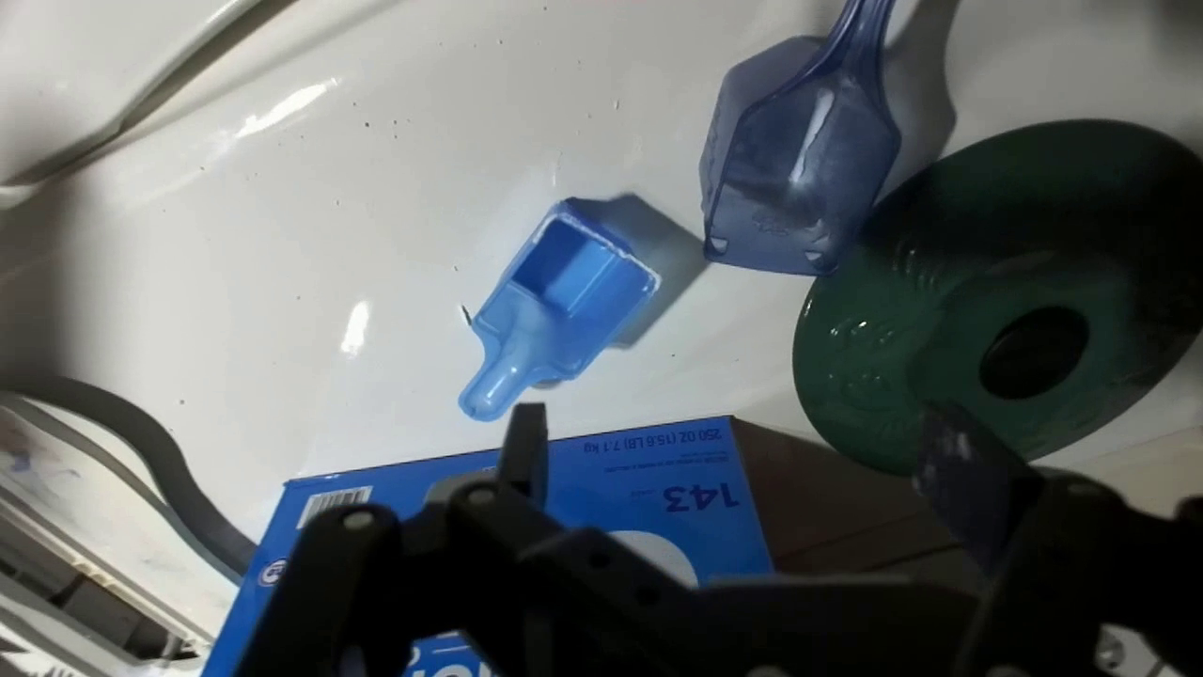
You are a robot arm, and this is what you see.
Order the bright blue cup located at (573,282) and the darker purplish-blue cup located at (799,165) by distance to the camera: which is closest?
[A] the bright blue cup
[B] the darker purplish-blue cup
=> [B] the darker purplish-blue cup
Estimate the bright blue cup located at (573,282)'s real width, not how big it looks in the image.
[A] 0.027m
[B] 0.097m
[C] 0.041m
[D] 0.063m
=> [D] 0.063m
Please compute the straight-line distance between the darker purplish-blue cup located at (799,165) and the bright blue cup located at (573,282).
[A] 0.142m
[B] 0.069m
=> [A] 0.142m
